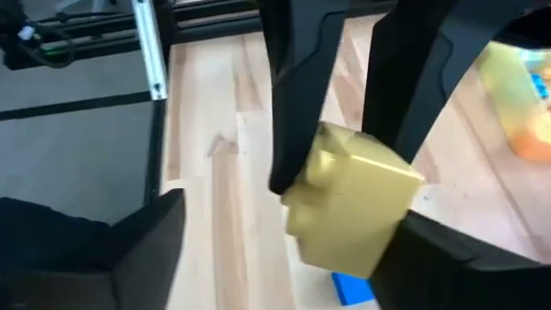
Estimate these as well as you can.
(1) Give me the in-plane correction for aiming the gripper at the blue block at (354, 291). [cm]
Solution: 8 centimetres right; 15 centimetres down
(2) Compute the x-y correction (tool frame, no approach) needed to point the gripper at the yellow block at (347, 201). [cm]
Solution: 1 centimetre right; 2 centimetres up
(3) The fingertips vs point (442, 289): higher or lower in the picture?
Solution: Higher
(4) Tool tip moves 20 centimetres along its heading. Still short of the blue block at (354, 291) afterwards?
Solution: No
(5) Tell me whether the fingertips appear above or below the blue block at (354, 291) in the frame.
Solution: Above
